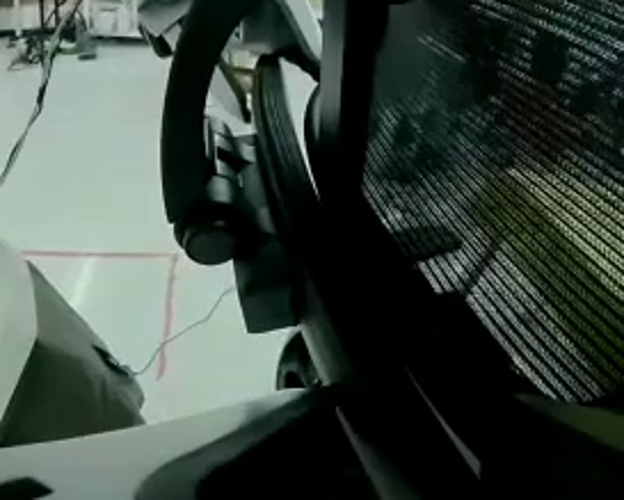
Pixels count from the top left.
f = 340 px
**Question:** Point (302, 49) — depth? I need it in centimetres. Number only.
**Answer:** 28.2

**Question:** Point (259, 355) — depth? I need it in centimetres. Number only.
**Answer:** 126.6

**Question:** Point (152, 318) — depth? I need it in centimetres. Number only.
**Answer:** 131.3

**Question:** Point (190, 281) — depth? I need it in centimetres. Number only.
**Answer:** 144.0

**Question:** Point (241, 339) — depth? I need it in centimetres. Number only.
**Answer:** 130.2

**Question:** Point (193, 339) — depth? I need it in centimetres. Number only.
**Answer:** 127.8

